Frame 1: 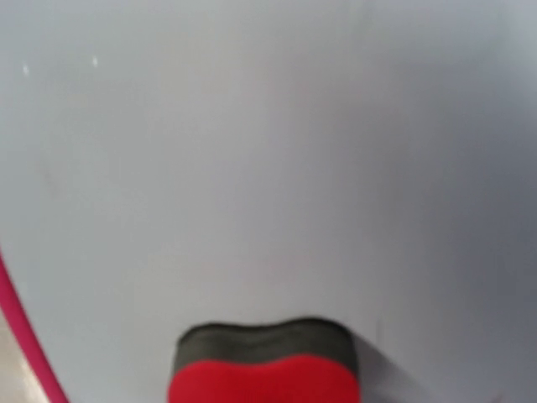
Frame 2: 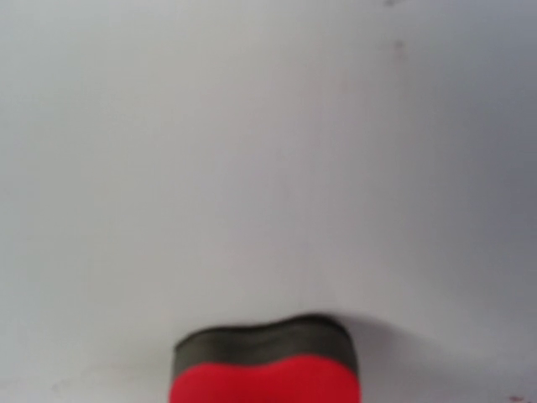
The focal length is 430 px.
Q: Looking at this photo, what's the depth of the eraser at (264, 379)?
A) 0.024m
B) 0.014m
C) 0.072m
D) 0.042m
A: C
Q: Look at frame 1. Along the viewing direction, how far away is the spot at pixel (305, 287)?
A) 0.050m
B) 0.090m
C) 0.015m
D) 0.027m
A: B
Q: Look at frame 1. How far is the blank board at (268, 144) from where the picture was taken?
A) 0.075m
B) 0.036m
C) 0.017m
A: A
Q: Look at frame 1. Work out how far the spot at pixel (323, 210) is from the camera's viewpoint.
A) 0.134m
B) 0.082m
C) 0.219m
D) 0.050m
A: B
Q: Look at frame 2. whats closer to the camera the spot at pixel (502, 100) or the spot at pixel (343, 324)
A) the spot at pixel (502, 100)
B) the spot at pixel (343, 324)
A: A
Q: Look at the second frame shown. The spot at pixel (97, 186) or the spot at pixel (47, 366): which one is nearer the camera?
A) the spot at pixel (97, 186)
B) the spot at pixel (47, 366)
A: A
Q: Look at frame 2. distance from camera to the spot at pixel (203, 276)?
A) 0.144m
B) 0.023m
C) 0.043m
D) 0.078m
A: D
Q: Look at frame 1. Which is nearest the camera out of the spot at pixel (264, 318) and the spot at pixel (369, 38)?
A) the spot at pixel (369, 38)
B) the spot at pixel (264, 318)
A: A
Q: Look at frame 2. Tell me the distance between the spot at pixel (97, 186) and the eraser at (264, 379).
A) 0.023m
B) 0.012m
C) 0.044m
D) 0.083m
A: C
